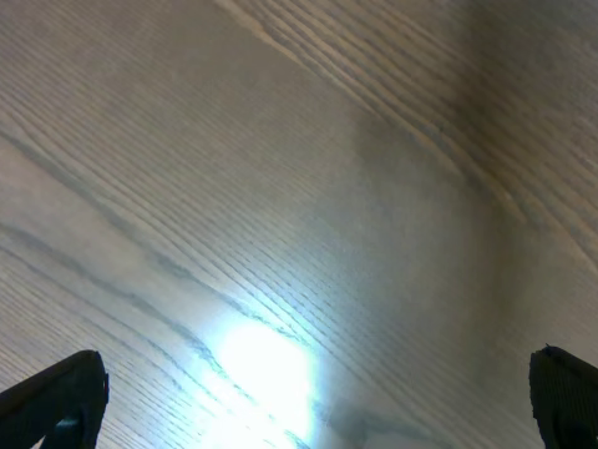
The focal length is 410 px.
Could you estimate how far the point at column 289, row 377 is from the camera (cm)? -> 33.5cm
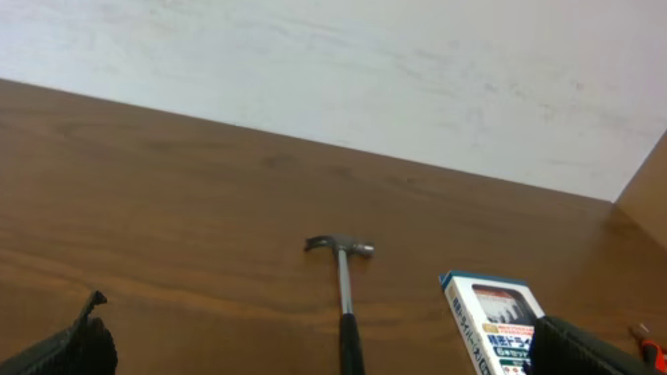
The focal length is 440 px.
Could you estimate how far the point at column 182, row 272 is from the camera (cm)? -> 34.2cm
